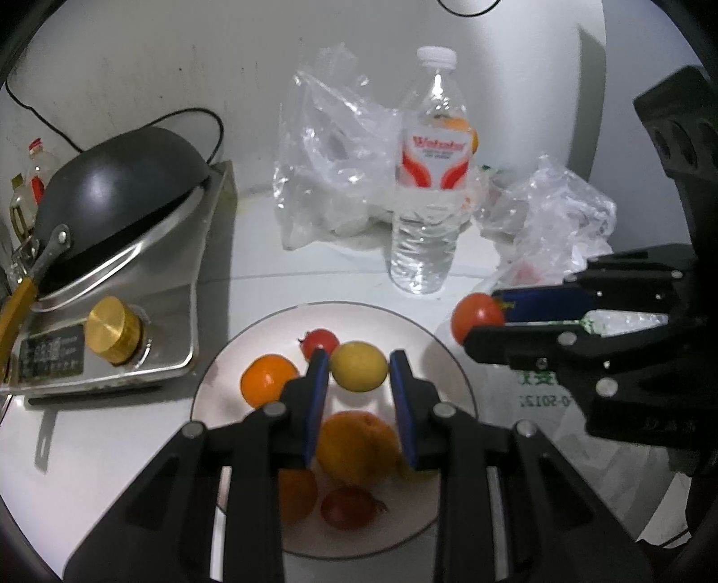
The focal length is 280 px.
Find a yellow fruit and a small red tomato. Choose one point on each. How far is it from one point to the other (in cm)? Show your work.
Yellow fruit: at (357, 365), depth ~ 11.6 cm
Small red tomato: at (477, 308), depth ~ 12.0 cm
Gap across the image ~ 6.1 cm
Depth gap = 12.0 - 11.6 = 0.4 cm
Total distance = sqrt(gap across the image**2 + depth gap**2) = sqrt(6.1**2 + 0.4**2) = 6.1 cm
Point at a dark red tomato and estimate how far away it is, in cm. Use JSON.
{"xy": [350, 506], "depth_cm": 10.4}
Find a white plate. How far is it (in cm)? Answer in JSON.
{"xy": [218, 406], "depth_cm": 15.2}
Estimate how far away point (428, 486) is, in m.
0.122
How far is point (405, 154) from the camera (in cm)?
19.0
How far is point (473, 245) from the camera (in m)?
0.343
